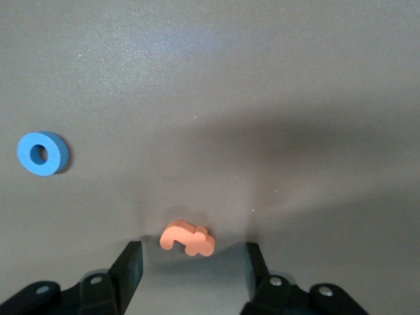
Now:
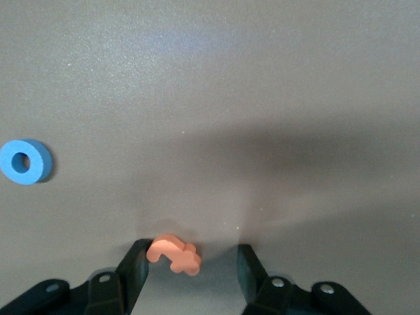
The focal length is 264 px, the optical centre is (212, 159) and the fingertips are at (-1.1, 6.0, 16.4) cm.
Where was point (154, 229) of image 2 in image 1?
[167, 216]
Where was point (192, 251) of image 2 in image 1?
[204, 234]
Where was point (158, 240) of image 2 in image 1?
[169, 227]
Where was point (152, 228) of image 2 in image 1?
[165, 215]
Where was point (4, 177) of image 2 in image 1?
[23, 169]
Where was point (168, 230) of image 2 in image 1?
[179, 216]
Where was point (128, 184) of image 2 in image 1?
[144, 171]
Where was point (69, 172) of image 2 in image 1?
[85, 162]
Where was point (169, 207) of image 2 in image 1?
[182, 193]
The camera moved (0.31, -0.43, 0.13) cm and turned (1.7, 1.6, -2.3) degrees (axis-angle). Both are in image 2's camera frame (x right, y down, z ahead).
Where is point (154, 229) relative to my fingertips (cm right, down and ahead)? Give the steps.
Same point in image 1: (167, 216)
Lens distortion: small
Without the rotation = (167, 216) rotated by (-1.7, -1.6, 2.3) degrees = (157, 223)
Shift in y = 223 - 229 = -6 px, too small to triangulate
Depth by eye ≈ 15.2 cm
Right of the camera = (x - centre x) · depth / focal length = (154 - 212) · 15.2 / 264 = -3.3 cm
Down from the camera = (y - centre y) · depth / focal length = (229 - 159) · 15.2 / 264 = 4.0 cm
From the fingertips = (right, down, depth) - fingertips = (-3.3, 4.0, 15.2) - (-1.1, 6.0, 16.4) = (-2.2, -2.0, -1.2) cm
Between the fingers? no
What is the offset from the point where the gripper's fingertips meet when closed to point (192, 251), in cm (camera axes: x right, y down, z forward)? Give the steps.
Same point in image 1: (204, 234)
Lens distortion: small
Without the rotation = (204, 234) rotated by (-1.7, -1.6, 2.3) degrees = (193, 242)
Shift in y = 242 - 251 = -9 px, too small to triangulate
Depth by eye ≈ 14.2 cm
Right of the camera = (x - centre x) · depth / focal length = (192 - 212) · 14.2 / 264 = -1.1 cm
Down from the camera = (y - centre y) · depth / focal length = (251 - 159) · 14.2 / 264 = 4.9 cm
From the fingertips = (right, down, depth) - fingertips = (-1.1, 4.9, 14.2) - (-1.1, 6.0, 16.4) = (0.0, -1.1, -2.2) cm
Between the fingers? maybe
